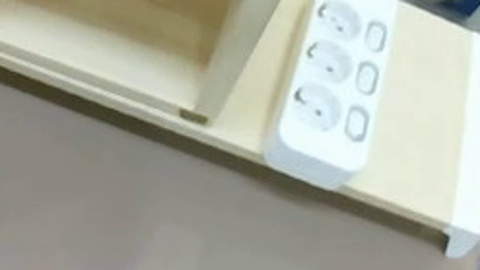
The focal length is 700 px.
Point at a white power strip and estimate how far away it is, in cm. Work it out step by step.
Position in the image: (329, 107)
Endpoints: (296, 60), (381, 87)
Size in the image = sqrt((381 - 296)^2 + (87 - 60)^2) = 89 px
Physical size: about 6.9 cm
Depth = focal length * physical size / size in the image = 700 * 6.9 / 89 = 54.3 cm
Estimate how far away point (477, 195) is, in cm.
55.4
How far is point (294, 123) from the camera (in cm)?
49.0
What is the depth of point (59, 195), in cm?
52.1
